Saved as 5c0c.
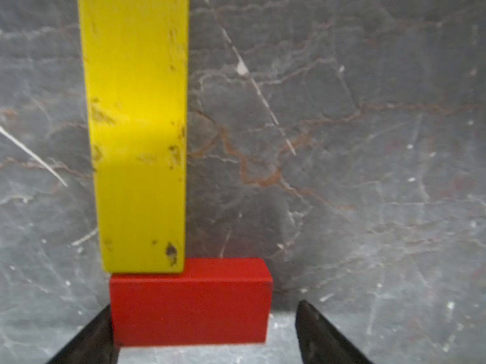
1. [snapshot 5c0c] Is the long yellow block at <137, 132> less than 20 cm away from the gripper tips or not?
yes
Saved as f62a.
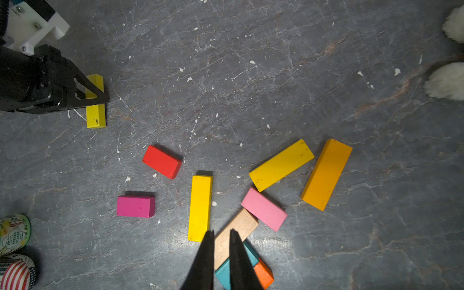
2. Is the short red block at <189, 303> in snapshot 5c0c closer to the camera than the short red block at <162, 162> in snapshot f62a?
yes
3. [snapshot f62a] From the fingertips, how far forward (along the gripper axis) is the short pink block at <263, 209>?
11.0 cm
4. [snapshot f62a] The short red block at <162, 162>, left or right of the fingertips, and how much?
left by 10.4 cm
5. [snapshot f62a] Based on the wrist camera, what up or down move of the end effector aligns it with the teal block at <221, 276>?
down by 17.3 cm
